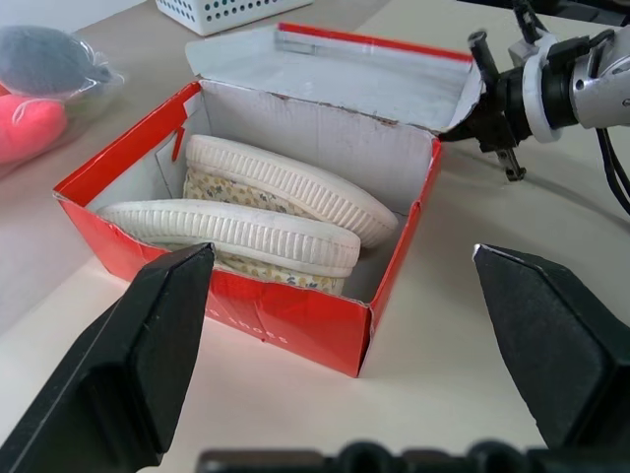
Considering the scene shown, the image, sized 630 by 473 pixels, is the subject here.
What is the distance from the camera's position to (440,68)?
1.004ft

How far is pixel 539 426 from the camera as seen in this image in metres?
0.075

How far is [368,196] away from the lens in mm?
247

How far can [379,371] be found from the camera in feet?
0.733

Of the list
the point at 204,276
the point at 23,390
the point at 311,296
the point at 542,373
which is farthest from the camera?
the point at 23,390

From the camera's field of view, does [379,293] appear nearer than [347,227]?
Yes

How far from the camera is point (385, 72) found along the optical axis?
12.11 inches

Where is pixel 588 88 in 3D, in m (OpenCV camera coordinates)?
(0.162, -0.088, 0.227)

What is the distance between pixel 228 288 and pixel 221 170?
0.093m

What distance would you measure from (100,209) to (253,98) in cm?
12.8

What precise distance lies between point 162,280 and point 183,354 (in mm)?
17

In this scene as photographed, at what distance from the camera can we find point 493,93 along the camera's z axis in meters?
0.262

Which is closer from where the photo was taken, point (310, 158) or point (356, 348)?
point (356, 348)

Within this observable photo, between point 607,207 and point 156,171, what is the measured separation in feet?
1.144

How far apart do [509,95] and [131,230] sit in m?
0.252

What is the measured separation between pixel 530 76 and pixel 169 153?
0.246 meters

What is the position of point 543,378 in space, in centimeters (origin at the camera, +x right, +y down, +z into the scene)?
(4.4, 2.7, 7.3)

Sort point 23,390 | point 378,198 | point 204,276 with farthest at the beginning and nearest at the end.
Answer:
point 378,198, point 23,390, point 204,276

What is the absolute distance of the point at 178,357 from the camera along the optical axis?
0.077m

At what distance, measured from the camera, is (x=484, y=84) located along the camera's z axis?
26.1 centimetres

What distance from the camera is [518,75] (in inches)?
10.15

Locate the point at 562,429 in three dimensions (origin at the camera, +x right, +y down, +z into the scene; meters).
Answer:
(0.044, 0.034, 0.068)

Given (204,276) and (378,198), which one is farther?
(378,198)
